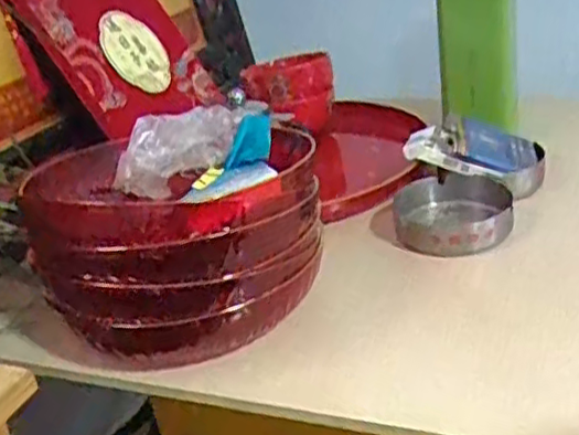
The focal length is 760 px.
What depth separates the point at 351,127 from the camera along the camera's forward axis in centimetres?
91.2

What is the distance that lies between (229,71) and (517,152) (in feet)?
1.459

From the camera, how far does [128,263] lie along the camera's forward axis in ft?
1.531

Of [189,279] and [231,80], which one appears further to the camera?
[231,80]

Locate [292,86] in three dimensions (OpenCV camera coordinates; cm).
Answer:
(0.4, -15.4, 89.6)

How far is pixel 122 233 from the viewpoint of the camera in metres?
0.472

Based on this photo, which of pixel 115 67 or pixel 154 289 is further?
pixel 115 67

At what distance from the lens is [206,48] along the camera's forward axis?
1006mm

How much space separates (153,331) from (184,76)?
0.421 m

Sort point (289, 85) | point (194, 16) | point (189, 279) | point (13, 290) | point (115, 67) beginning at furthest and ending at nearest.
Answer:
point (194, 16) → point (289, 85) → point (115, 67) → point (13, 290) → point (189, 279)

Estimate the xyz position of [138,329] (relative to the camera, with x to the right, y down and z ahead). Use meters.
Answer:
(-0.096, 0.071, 0.488)

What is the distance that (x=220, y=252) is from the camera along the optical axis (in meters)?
0.467

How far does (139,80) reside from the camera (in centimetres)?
78.4

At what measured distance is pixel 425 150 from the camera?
2.274 feet

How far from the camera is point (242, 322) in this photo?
50.7cm

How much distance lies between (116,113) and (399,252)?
12.36 inches

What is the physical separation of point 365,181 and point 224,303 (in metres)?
0.381

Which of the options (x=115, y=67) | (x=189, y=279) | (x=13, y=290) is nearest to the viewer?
(x=189, y=279)

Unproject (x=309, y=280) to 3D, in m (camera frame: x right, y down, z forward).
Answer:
(0.014, 0.045, 0.541)

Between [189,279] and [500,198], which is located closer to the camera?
[189,279]

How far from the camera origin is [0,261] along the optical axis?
62.1 cm

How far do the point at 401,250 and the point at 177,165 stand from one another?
0.192 meters

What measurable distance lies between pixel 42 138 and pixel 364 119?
0.365 m
